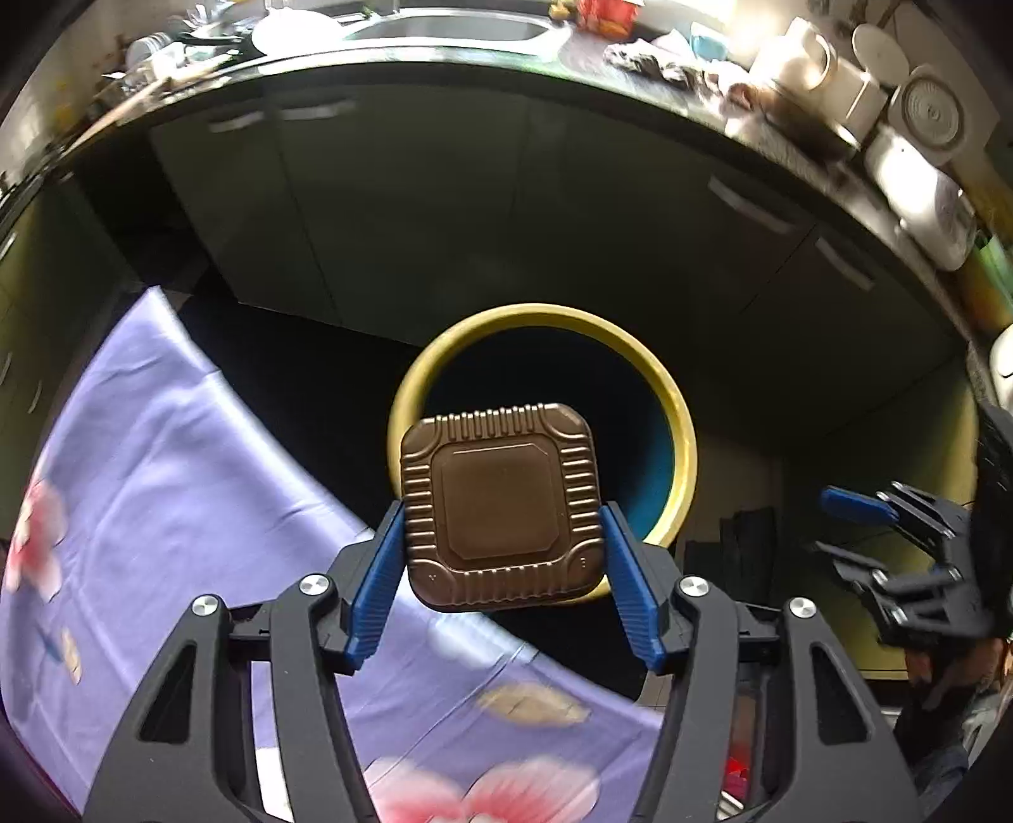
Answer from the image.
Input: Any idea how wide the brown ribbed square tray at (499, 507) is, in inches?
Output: about 2.2 inches
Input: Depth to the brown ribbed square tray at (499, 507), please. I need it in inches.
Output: about 4.1 inches
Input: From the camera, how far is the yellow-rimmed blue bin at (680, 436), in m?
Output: about 0.290 meters
